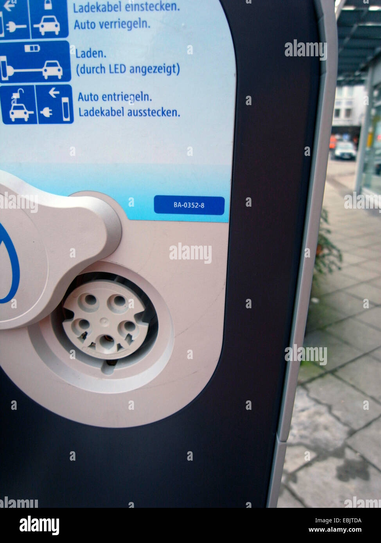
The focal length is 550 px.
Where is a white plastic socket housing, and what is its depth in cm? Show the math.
Pixel: (105, 320)
Opposite edges: (69, 295), (141, 345)
Size in pixels = √((141 - 69)² + (345 - 295)²) = 88 px
True size ≈ 5.6 cm
Depth = focal length × true size / size in pixels = 550 × 5.6 / 88 = 35.0 cm
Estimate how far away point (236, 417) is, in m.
0.363
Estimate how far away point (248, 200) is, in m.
0.314
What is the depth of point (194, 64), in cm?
29.5
